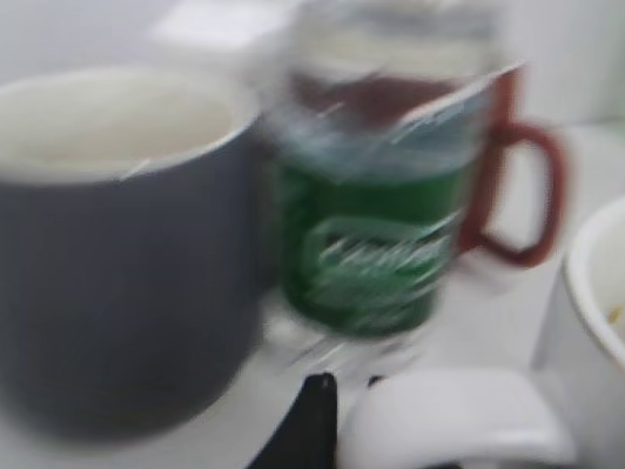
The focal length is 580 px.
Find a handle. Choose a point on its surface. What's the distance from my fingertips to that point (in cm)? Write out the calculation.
Where the fingertips would meet: at (348, 414), depth ≈ 12.0 cm
Handle: at (510, 134), depth ≈ 21.4 cm
Forward = object depth - fingertip depth = 21.4 - 12.0 = 9.4 cm
Right of the fingertips ≈ 6.2 cm
Down from the fingertips ≈ -7.9 cm
Total distance = √(forward² + right² + down²) = √(9.4² + 6.2² + (-7.9)²) = 13.8 cm
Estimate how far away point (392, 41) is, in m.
0.150
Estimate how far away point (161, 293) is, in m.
0.148
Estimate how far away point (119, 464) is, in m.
0.172
